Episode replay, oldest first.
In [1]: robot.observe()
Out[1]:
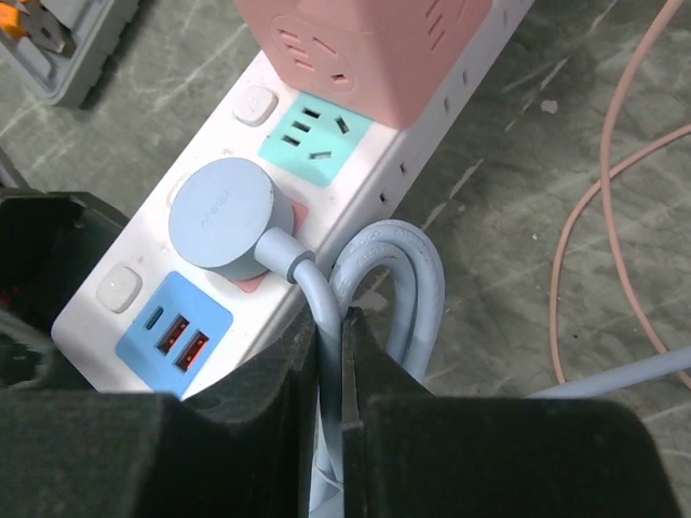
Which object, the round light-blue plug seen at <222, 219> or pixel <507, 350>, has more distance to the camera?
My answer is pixel <507, 350>.
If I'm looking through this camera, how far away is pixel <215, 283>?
It's roughly 154 mm from the lens.
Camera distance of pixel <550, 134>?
I'd say 214 mm.
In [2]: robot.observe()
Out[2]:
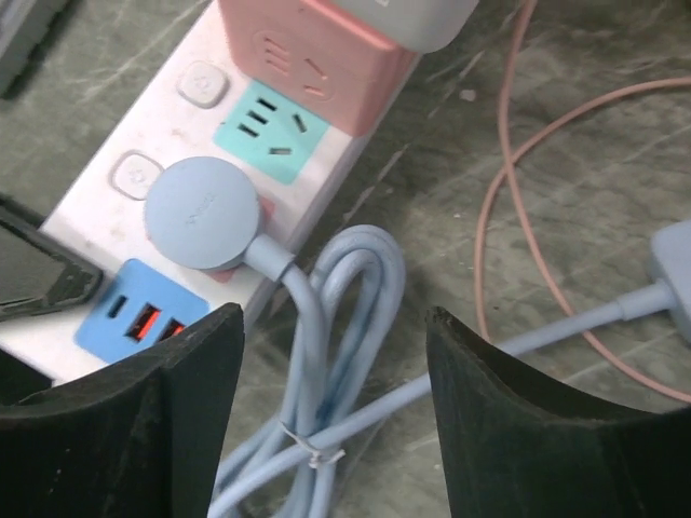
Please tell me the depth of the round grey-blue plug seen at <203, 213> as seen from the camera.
The depth is 149 mm.
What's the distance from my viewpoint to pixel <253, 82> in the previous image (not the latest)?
175 mm.
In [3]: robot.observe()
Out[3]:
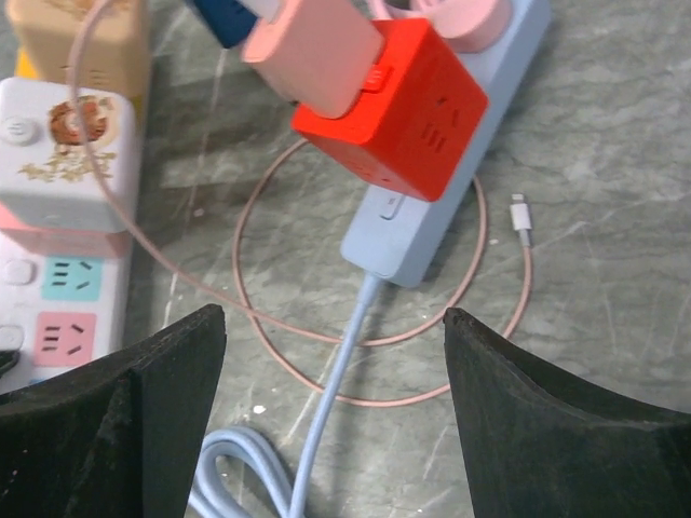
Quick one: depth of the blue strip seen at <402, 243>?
Looks like 237 mm.
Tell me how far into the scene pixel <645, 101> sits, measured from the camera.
I'd say 245 mm.
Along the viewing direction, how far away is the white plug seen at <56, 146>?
About 209 mm.
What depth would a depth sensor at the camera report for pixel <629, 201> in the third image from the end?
It's 199 mm away.
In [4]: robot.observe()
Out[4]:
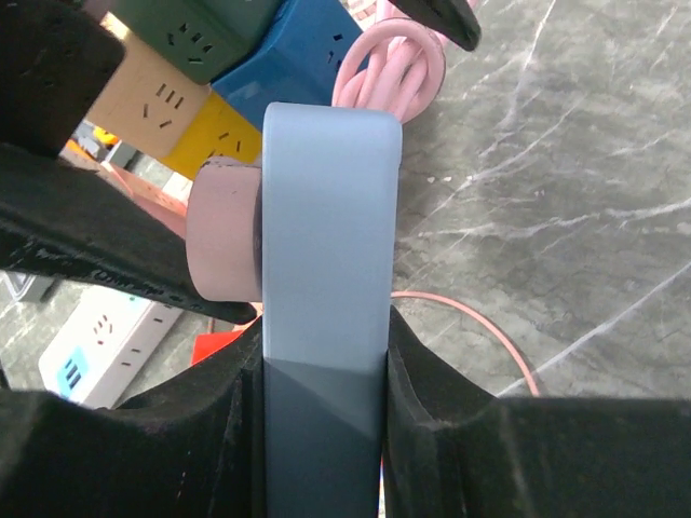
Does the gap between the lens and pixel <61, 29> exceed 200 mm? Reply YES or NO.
NO
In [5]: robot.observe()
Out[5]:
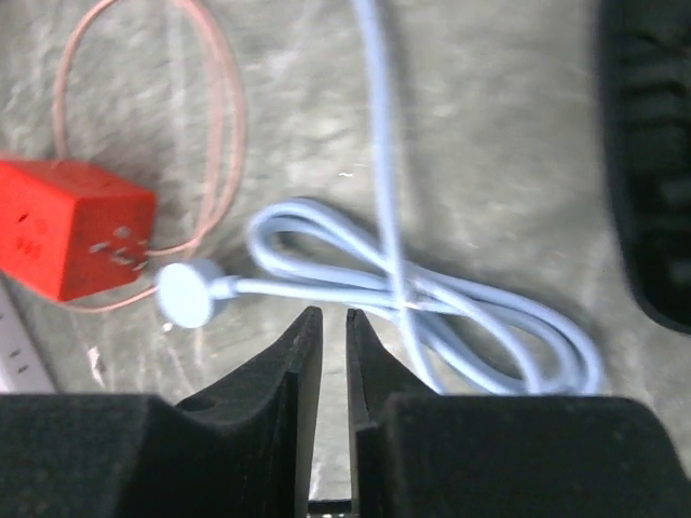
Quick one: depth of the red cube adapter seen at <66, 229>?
The red cube adapter seen at <66, 229> sits about 229 mm away.
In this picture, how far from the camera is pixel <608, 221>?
I'd estimate 195 mm.
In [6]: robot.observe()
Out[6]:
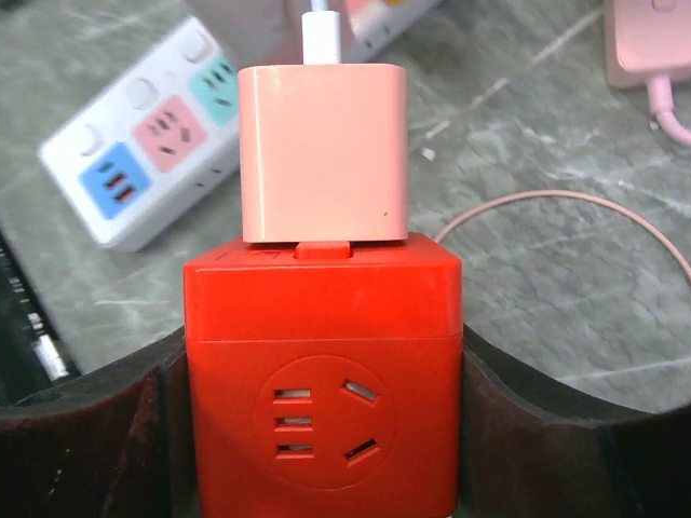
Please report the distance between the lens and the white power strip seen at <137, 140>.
268 mm or so.
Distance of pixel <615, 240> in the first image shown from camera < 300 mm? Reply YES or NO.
YES
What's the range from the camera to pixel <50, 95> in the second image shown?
318 mm from the camera.
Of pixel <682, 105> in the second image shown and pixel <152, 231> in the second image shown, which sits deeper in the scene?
It would be pixel <682, 105> in the second image shown.
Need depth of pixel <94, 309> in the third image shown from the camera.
Around 305 mm.
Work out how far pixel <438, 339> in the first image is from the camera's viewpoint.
Roughly 231 mm from the viewpoint.
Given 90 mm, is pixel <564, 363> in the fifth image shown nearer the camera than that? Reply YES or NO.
NO
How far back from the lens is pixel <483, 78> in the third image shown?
Approximately 236 mm.
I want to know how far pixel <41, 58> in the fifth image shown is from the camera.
About 284 mm.
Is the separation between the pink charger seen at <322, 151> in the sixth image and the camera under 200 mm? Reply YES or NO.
YES
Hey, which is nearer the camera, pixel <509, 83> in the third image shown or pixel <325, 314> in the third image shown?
It looks like pixel <509, 83> in the third image shown is nearer.
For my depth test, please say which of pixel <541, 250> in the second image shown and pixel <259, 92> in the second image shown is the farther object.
My answer is pixel <541, 250> in the second image shown.
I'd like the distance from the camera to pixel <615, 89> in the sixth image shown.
About 256 mm.
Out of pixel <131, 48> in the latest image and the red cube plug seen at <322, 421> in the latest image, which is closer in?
The red cube plug seen at <322, 421> in the latest image is the nearer one.
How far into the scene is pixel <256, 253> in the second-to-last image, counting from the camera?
250 mm or so.
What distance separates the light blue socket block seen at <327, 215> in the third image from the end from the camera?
93 mm from the camera.
